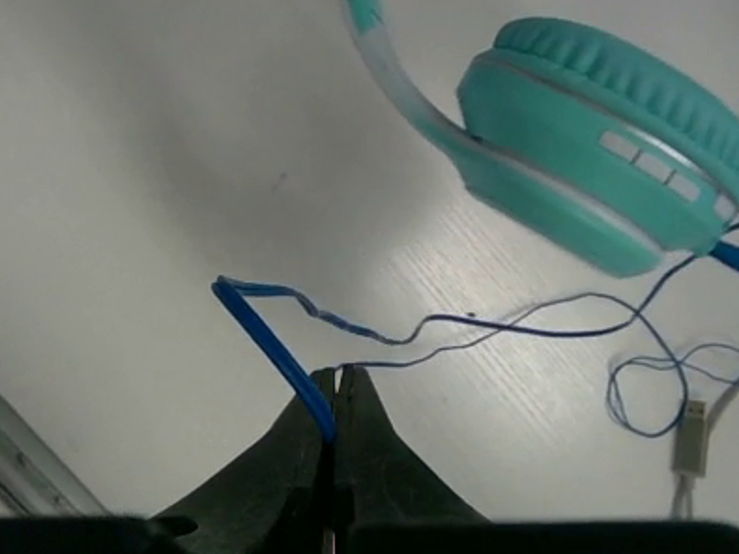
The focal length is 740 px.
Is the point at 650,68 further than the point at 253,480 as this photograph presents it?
Yes

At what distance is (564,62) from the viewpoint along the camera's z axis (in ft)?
0.65

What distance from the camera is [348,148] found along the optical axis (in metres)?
0.43

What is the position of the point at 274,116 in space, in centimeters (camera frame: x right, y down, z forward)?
(-5.4, -9.0, 41.8)

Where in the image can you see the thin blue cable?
(550, 334)

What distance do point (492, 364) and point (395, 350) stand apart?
61 millimetres

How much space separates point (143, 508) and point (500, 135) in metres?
0.29

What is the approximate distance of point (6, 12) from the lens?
0.39 meters

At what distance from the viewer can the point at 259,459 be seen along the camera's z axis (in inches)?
3.80

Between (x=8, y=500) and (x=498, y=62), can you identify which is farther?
(x=8, y=500)

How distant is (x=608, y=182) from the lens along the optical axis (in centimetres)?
19.6

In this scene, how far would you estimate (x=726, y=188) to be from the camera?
0.647 feet

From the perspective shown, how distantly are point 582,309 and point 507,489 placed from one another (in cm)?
11.9

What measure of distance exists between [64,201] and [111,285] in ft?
0.17

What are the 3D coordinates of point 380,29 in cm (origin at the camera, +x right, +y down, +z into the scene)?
(0.4, -8.6, 25.7)

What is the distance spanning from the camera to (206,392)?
40.4 cm

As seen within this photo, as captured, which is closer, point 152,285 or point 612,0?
point 152,285

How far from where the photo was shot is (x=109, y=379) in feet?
1.29
